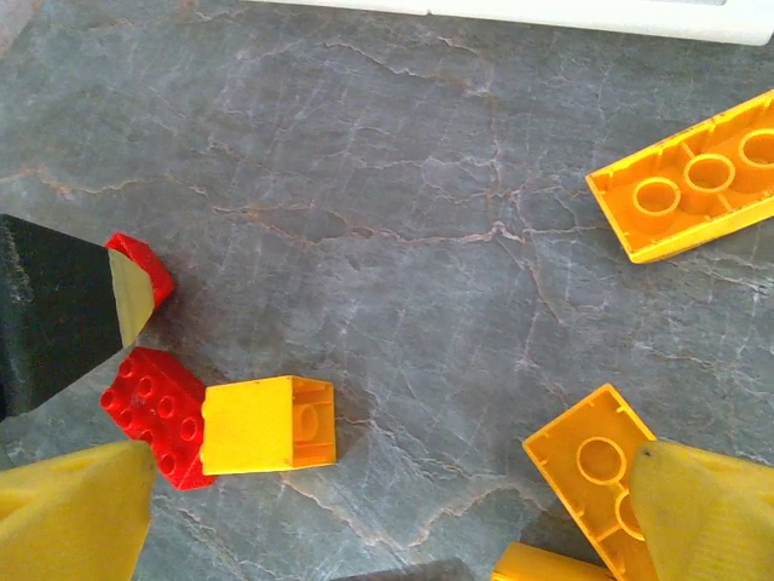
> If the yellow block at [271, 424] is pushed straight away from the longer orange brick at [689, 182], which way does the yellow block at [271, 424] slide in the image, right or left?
left
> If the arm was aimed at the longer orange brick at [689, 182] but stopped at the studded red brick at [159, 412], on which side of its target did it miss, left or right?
left
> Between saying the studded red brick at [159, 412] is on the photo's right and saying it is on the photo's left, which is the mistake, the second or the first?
the first
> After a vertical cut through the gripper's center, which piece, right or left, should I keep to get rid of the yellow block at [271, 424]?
right
